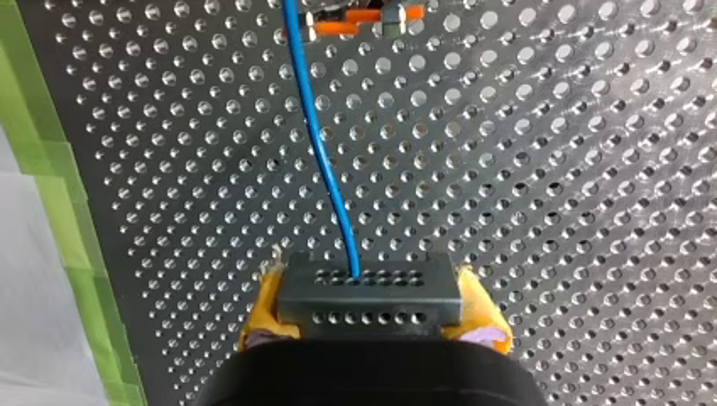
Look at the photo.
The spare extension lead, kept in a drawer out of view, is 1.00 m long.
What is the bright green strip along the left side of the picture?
Green tape
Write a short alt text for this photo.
A wrist camera view looks down on a metal surface covered in rows of holes, with a blue cable running down the middle.
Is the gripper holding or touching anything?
Yes, a dark grey block with holes in it sits between the gripper's yellow-orange fingertips.
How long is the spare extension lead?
The spare extension lead is 1.00 m long.
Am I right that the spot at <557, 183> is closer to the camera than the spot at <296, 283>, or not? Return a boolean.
false
